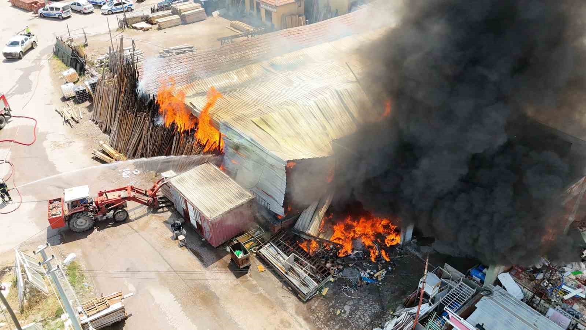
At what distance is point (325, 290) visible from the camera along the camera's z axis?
595 inches

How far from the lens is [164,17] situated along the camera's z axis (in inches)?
1553

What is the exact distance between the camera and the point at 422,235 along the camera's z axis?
57.2 feet

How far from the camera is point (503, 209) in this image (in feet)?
46.9

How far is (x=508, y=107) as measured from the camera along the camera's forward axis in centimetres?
1501

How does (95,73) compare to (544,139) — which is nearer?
(544,139)

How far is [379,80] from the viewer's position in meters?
18.2

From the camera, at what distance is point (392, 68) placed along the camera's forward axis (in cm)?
1753

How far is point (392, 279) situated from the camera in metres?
15.6

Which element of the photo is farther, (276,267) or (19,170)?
(19,170)

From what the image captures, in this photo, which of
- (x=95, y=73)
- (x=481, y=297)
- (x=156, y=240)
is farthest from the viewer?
(x=95, y=73)

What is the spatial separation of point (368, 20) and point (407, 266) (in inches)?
812

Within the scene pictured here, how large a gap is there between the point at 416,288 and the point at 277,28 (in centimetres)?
2806

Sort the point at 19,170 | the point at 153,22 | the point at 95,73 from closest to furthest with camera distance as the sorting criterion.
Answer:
the point at 19,170 < the point at 95,73 < the point at 153,22

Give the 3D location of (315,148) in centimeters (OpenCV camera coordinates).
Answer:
(99, -73, 1817)

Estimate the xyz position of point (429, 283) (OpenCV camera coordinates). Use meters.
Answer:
(4.90, 4.25, 14.61)

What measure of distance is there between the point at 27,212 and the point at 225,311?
11.0 m

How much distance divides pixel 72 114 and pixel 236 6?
22074mm

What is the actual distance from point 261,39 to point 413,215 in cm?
1661

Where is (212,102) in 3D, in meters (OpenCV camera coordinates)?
(-3.97, -3.10, 20.25)

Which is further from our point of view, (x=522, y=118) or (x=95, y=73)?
(x=95, y=73)

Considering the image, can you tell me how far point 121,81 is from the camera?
2311cm

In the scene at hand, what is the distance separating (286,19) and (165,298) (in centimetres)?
2819
